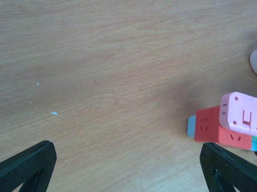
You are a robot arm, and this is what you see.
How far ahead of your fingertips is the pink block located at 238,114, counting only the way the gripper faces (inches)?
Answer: 5 in
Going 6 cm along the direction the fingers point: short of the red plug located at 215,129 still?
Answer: yep
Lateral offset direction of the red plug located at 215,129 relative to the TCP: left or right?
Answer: right
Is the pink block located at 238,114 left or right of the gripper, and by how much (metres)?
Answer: 0.16 m to the right
